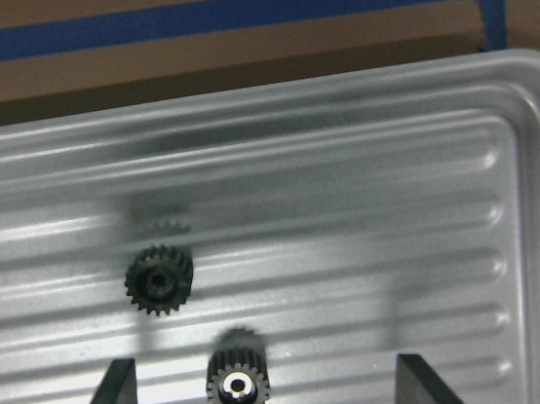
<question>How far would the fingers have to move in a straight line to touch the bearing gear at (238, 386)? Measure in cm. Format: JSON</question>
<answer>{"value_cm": 1.3}</answer>
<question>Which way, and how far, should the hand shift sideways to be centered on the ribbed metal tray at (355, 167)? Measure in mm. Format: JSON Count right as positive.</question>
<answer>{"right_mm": 29}</answer>
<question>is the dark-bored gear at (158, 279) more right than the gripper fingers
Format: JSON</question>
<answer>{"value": false}</answer>
